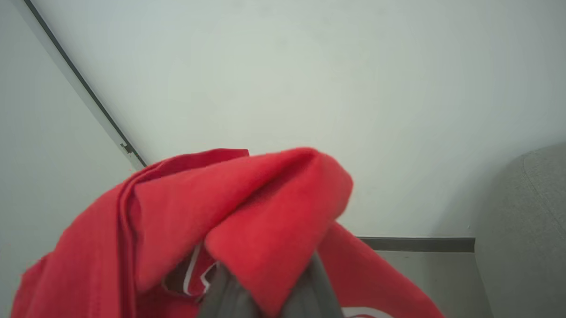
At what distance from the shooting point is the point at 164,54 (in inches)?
21.34

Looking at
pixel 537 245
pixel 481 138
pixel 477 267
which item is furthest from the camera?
pixel 477 267

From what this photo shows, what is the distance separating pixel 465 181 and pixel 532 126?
0.14 metres

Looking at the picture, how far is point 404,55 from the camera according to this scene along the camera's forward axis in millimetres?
377

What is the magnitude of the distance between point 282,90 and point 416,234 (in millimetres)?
482

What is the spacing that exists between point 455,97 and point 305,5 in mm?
291

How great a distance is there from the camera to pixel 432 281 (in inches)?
20.24

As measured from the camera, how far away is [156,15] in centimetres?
48.9

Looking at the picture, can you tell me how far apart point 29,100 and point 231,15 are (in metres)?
0.50

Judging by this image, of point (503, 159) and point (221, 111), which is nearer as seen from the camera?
point (503, 159)

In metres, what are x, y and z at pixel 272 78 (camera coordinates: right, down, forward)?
(-0.021, -0.168, 0.491)

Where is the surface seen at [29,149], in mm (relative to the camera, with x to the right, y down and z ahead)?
(-593, -23, 506)

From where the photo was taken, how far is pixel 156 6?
47.4 centimetres

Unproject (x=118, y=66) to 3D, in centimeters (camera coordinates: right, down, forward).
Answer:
(-40.5, -23.0, 56.8)

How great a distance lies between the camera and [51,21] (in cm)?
50.3

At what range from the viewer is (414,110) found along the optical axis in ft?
1.35

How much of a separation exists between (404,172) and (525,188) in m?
0.19

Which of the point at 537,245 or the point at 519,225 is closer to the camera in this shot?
the point at 537,245

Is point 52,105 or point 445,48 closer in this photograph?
point 445,48

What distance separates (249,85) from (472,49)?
15.63 inches

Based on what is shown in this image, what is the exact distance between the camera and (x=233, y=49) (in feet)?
1.61

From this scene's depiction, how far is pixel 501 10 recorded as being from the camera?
301 millimetres

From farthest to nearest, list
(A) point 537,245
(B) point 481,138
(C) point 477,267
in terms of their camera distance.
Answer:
(C) point 477,267, (B) point 481,138, (A) point 537,245
